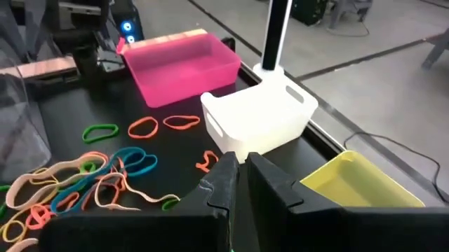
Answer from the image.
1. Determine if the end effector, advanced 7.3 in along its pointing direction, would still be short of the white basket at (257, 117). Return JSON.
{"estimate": true}
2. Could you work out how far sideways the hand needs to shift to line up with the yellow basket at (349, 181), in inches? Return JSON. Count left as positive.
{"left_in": -7.9}
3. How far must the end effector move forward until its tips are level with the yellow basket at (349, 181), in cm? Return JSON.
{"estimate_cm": 22.6}
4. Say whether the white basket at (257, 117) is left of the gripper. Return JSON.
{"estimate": false}
